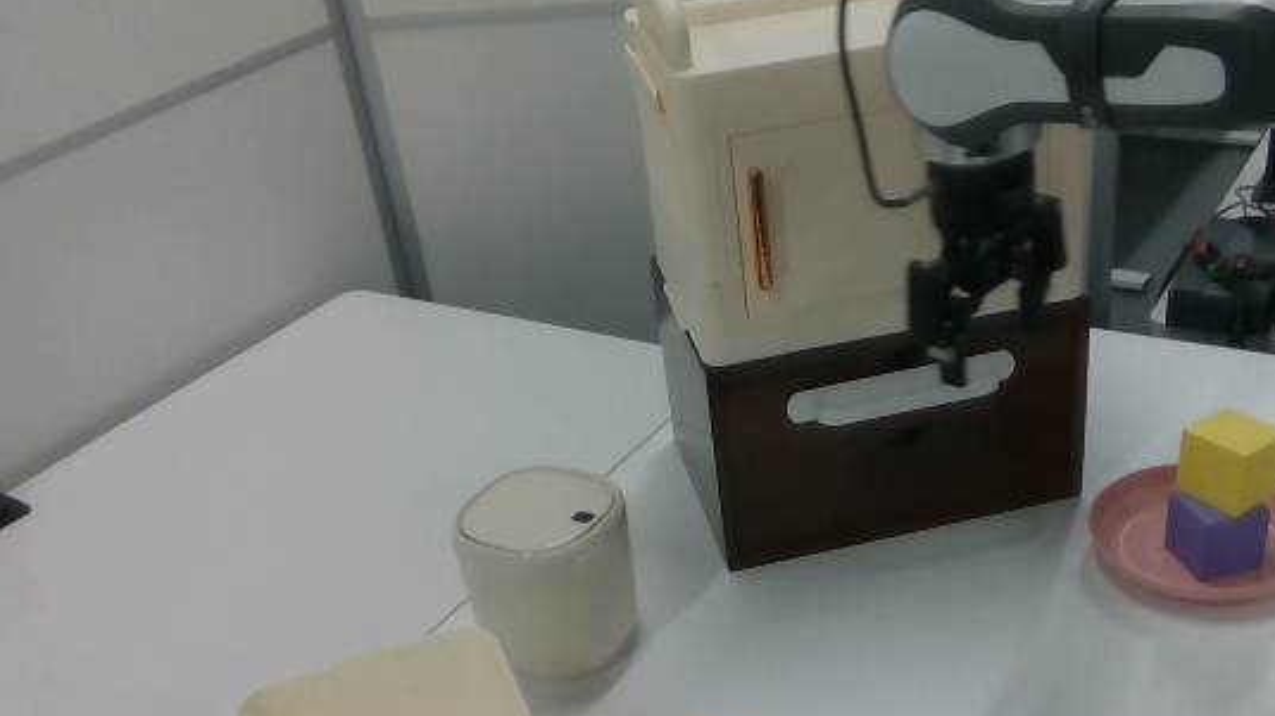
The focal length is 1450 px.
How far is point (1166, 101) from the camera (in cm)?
73.7
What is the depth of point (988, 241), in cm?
102.3
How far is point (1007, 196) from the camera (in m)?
0.984
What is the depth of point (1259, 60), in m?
0.696
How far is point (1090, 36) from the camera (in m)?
0.747
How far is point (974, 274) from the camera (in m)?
1.023
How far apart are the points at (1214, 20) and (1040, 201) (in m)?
0.362
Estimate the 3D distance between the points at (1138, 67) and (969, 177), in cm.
24.5
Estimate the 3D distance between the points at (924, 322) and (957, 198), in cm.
9.2
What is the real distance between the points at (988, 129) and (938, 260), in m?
0.185
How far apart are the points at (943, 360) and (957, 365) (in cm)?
1.1
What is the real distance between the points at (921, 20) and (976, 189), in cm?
19.0
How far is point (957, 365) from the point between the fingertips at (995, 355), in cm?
5.2
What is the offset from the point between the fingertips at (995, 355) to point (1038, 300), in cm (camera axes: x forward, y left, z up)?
0.2, -3.2, 4.1
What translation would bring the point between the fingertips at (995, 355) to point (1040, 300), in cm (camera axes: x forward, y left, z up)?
0.0, -3.4, 4.1
